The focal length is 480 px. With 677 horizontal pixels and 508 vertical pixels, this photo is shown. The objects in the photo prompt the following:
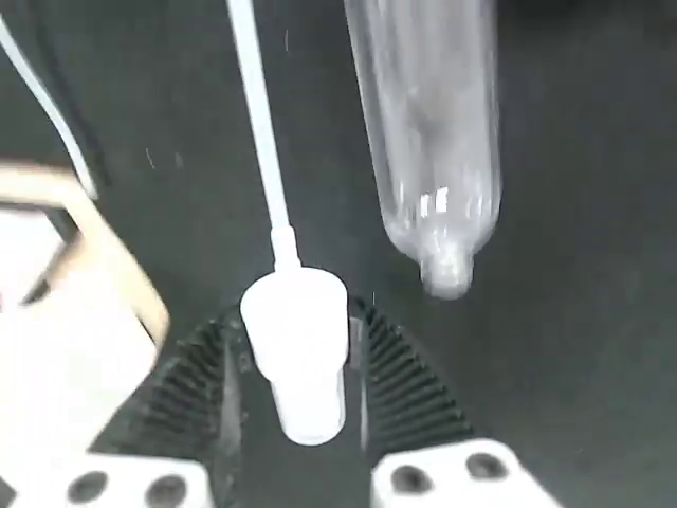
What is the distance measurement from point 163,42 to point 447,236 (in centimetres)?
12.0

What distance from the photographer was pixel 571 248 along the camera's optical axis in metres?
0.22

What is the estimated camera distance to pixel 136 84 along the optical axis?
0.548ft

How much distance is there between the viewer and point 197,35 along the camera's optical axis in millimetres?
164

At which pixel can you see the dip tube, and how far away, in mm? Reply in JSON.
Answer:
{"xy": [254, 118], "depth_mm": 178}

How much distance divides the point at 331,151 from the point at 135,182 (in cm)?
7.5

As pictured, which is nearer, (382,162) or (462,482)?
(462,482)

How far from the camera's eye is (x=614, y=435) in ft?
0.91

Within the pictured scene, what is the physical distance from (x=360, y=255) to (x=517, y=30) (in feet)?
0.35

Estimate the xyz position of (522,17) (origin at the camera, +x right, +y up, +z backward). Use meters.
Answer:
(0.070, 0.086, -0.178)

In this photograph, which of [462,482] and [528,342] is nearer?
[462,482]

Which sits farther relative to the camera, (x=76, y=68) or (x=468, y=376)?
(x=468, y=376)

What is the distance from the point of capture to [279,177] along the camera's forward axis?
0.19 m

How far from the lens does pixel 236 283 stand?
204 millimetres

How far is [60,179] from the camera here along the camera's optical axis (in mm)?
176

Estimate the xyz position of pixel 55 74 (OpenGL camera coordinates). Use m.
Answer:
(-0.093, 0.059, -0.162)

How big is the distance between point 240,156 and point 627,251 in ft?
0.60

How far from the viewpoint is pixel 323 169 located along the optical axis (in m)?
0.19
